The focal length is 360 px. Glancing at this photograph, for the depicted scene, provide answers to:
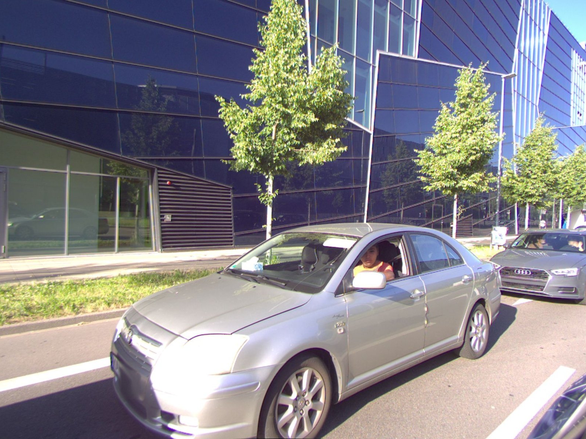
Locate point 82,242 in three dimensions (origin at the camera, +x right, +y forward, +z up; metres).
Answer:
(-8.53, 14.49, -0.89)

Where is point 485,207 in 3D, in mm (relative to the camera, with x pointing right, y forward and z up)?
(14774, 28469, 863)

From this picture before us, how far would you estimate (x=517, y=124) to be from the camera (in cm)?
3261

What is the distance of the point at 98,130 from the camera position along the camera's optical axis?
10103mm

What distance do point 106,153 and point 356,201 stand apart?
11494mm

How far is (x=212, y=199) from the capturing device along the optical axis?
12663 mm

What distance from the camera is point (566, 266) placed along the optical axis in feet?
22.9

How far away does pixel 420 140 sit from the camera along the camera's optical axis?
71.3 ft

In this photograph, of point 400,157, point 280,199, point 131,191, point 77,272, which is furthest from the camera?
point 400,157

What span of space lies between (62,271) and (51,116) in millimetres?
4249

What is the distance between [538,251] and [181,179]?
32.4ft

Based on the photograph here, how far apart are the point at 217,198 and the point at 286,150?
4.87m

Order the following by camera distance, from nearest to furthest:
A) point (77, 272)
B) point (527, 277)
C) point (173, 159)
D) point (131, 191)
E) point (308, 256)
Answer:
1. point (308, 256)
2. point (527, 277)
3. point (77, 272)
4. point (173, 159)
5. point (131, 191)

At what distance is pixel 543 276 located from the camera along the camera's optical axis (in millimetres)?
7083

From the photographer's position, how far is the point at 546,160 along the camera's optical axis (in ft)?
69.6

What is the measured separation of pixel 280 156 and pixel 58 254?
22.0 feet

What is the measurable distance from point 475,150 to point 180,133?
1084cm

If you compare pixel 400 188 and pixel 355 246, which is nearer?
pixel 355 246

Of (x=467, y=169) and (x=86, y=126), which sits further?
(x=467, y=169)

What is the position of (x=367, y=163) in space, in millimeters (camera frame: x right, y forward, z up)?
(3758, 18508, 2721)

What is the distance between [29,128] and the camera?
900 centimetres

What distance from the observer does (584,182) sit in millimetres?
28243

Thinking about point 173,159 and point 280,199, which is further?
point 280,199
